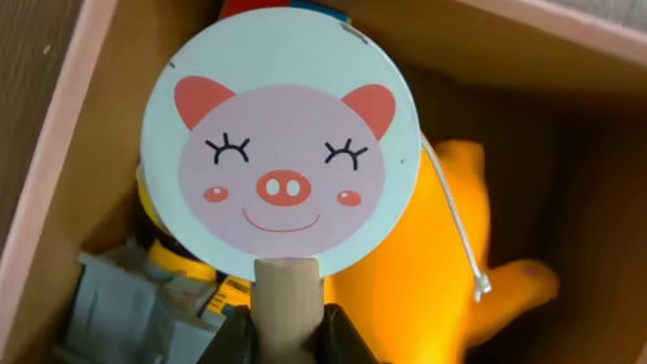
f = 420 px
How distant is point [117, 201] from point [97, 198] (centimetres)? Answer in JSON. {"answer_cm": 1.7}
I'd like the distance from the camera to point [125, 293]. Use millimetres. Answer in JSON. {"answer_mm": 163}
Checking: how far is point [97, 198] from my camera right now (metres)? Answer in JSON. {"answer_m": 0.162}
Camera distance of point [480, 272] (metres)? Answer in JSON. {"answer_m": 0.160}
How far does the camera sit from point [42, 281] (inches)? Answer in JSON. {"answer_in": 5.7}
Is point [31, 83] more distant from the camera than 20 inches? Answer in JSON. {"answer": false}
